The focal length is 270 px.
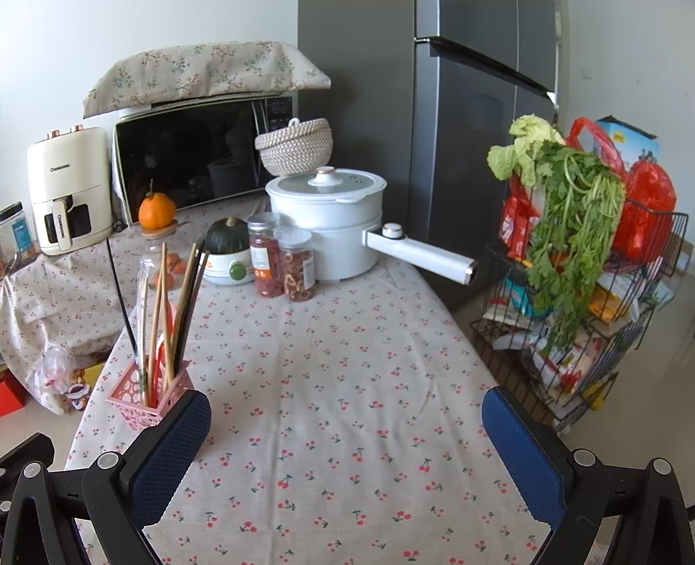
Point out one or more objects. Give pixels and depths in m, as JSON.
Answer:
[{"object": "long handle", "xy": [428, 257], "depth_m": 0.506}]

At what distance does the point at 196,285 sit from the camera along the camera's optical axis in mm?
286

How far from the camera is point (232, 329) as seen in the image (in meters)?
0.499

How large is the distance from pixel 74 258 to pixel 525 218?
3.147ft

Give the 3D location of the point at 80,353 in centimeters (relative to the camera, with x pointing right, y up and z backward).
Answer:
(-67.4, -15.5, -57.9)

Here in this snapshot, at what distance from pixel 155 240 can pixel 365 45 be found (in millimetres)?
713

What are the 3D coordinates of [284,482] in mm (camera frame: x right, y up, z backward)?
(-67, -198, -286)

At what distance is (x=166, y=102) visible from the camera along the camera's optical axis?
52.1cm

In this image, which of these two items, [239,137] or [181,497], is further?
[239,137]

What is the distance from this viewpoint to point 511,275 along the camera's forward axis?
0.540 meters

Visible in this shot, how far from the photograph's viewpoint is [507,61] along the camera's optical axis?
0.687 meters

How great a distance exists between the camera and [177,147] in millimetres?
592

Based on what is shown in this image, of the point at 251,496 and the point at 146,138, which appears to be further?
the point at 146,138

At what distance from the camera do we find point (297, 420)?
357mm

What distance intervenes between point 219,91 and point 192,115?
0.267 feet

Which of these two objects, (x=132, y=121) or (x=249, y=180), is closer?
(x=132, y=121)

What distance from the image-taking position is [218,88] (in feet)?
1.868

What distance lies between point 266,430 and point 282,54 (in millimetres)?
785
